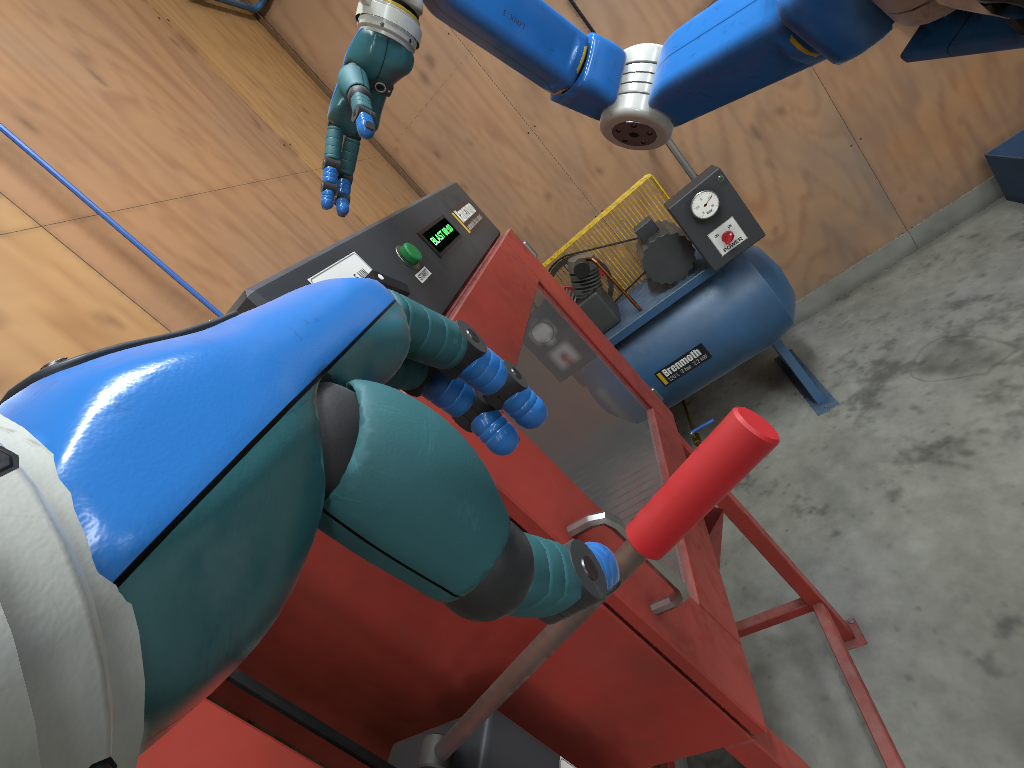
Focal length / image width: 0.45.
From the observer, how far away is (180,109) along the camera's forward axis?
1.243 m

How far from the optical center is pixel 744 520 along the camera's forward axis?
107.0 cm

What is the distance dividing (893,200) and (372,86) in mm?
2299

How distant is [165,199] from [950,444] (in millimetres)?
2091

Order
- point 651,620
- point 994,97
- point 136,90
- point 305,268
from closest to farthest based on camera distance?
point 305,268 → point 651,620 → point 136,90 → point 994,97

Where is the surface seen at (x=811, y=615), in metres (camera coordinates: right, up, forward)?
(0.814, -0.629, 1.320)

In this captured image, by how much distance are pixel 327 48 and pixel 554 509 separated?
2293 mm

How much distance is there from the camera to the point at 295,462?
0.069m

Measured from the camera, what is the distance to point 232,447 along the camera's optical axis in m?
0.062

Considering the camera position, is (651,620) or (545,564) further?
(651,620)

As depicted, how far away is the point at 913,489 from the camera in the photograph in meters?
1.367

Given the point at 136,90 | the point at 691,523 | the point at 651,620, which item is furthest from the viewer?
the point at 136,90

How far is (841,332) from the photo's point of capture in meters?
2.026

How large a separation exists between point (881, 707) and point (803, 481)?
0.701 m

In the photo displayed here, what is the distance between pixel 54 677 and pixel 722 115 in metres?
2.340

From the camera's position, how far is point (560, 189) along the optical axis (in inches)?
83.80

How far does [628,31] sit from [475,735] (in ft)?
7.247

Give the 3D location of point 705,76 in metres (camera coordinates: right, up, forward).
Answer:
(0.203, 0.322, 0.509)

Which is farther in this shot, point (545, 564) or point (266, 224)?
point (266, 224)

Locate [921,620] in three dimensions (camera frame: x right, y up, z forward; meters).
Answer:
(0.962, -0.555, 1.141)

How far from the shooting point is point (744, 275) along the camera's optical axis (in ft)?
5.447

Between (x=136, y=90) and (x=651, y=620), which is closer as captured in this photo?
(x=651, y=620)

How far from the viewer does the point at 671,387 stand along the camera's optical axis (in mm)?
1846
